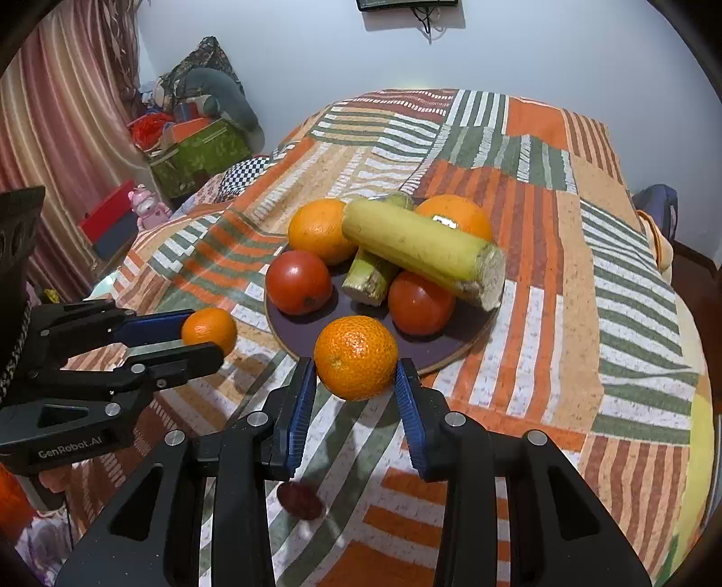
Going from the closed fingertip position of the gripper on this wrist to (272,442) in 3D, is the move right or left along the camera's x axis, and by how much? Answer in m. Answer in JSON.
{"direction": "left", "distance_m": 0.024}

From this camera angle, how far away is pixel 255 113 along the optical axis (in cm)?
124.4

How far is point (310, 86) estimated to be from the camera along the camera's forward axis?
3.448ft

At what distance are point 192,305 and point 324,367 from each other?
0.714 feet

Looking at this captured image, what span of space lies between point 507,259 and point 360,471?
0.196 meters

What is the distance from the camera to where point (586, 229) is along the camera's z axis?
221mm

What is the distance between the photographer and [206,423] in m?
0.169

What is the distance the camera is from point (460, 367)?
157mm

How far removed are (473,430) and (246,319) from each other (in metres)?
0.210

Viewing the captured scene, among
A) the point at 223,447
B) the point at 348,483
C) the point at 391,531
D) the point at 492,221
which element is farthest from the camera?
the point at 492,221

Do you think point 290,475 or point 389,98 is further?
point 389,98

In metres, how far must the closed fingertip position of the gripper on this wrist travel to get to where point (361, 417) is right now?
0.043

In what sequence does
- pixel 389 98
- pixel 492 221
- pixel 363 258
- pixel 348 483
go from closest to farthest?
pixel 348 483 < pixel 363 258 < pixel 492 221 < pixel 389 98

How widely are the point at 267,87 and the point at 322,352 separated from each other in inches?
61.72

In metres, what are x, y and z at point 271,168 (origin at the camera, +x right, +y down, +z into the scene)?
(-0.113, -0.181, 0.345)

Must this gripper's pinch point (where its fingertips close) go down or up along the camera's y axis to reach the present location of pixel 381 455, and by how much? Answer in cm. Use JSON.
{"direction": "down", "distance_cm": 4.9}

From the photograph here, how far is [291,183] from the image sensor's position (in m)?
0.342

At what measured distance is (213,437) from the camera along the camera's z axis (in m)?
0.069

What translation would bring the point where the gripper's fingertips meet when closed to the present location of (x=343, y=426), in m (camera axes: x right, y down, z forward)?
(-0.007, 0.039, 0.024)

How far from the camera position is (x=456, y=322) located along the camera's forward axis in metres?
0.179

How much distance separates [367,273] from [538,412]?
0.142 metres

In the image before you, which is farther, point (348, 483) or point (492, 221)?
point (492, 221)

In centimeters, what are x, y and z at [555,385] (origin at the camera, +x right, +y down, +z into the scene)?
(12.1, 5.1, 12.9)

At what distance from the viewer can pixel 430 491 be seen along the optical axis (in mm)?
117

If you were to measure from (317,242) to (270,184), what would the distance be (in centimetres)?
17.5

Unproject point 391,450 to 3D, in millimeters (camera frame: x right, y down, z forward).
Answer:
(21, 83, 137)

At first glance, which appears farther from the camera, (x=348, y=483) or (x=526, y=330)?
(x=526, y=330)
